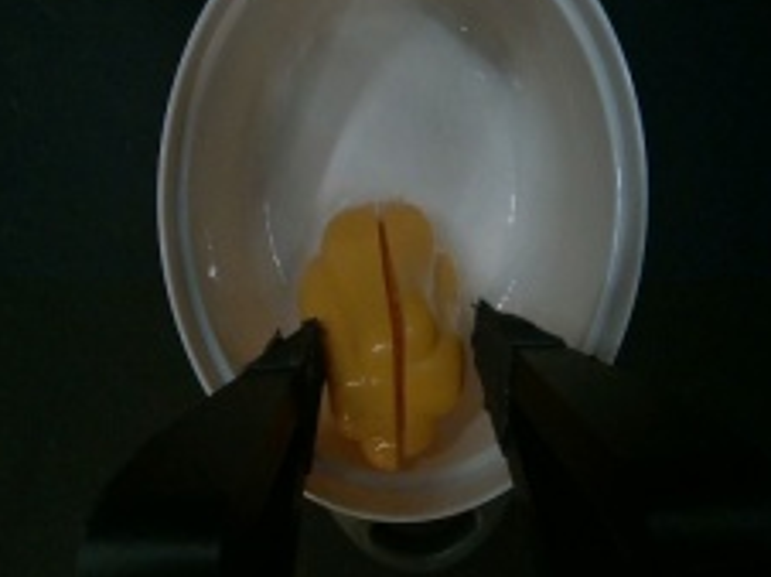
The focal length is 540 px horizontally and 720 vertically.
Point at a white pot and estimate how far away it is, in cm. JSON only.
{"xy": [424, 42], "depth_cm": 18.0}
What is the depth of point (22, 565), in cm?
21.7
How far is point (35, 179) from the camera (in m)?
0.195
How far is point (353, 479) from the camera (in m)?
0.141
